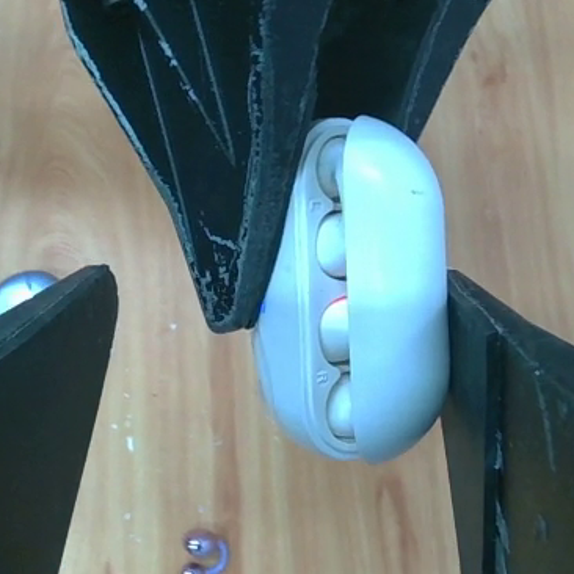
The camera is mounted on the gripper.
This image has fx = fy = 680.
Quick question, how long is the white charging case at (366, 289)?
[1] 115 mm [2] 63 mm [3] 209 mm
2
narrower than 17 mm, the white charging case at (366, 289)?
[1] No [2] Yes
1
